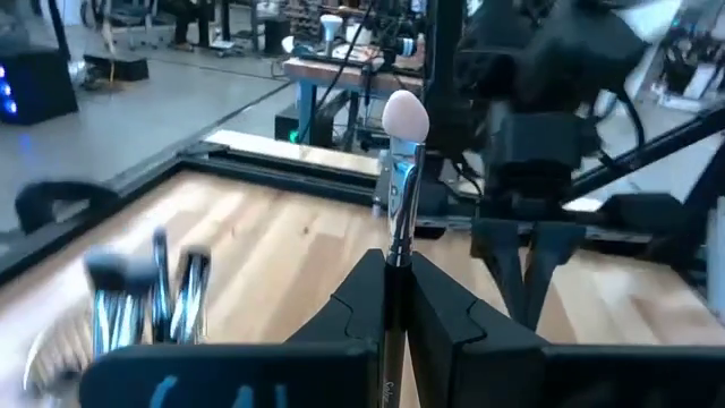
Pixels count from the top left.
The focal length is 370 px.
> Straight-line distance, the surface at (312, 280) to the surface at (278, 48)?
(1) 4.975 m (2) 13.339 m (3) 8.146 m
1
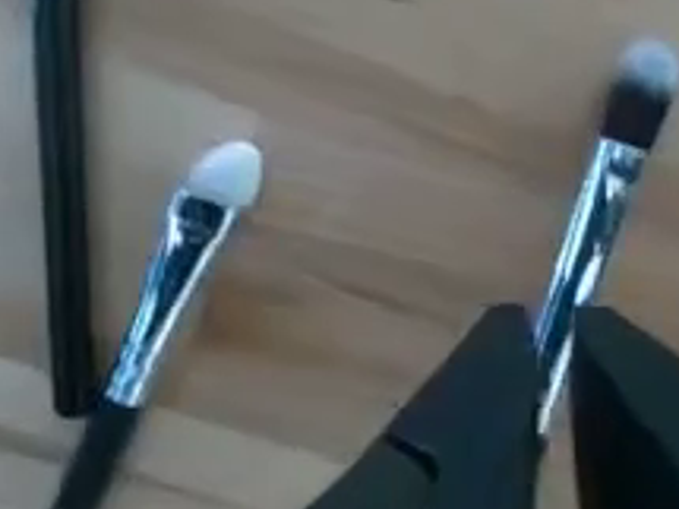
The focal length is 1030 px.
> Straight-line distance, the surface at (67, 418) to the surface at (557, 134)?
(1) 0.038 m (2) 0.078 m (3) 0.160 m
2
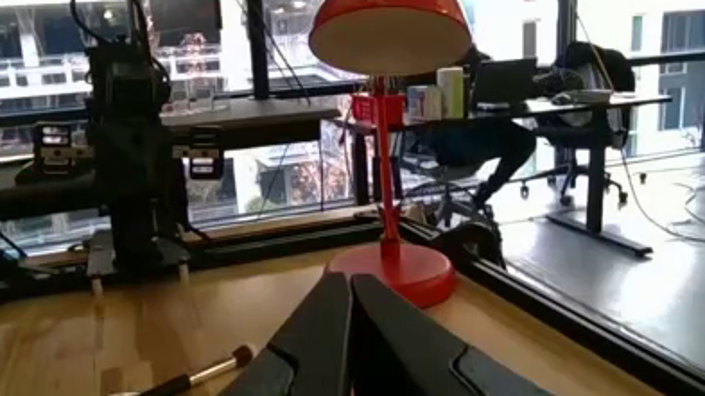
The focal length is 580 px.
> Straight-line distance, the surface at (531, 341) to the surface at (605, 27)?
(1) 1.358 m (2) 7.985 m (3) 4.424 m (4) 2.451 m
3
